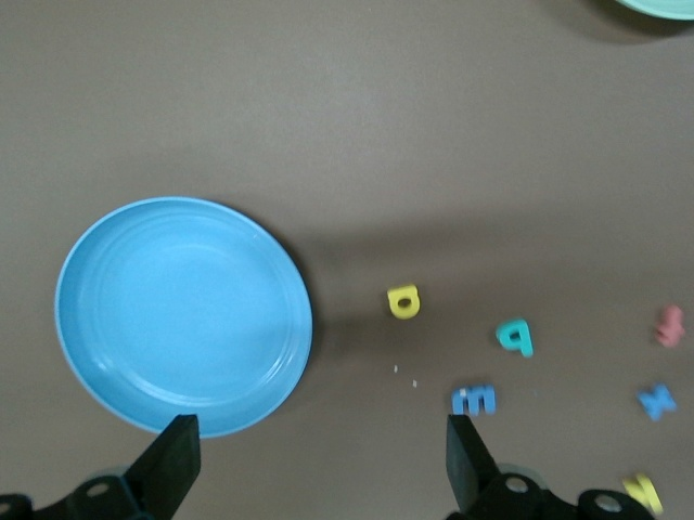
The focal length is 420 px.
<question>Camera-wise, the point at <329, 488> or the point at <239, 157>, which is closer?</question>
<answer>The point at <239, 157>.</answer>
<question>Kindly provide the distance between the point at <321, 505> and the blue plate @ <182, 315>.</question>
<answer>0.218 metres.</answer>
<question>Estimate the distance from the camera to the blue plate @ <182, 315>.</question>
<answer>0.342 metres.</answer>
